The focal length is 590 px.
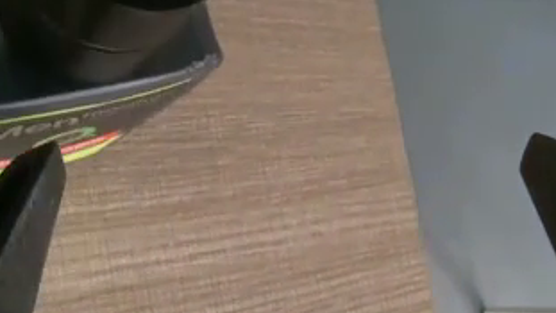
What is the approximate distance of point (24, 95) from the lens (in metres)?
0.106

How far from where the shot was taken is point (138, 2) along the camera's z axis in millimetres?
91

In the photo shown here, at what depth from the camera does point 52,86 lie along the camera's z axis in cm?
10.9

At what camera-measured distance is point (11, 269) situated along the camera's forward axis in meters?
0.089

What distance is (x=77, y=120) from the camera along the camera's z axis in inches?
5.07
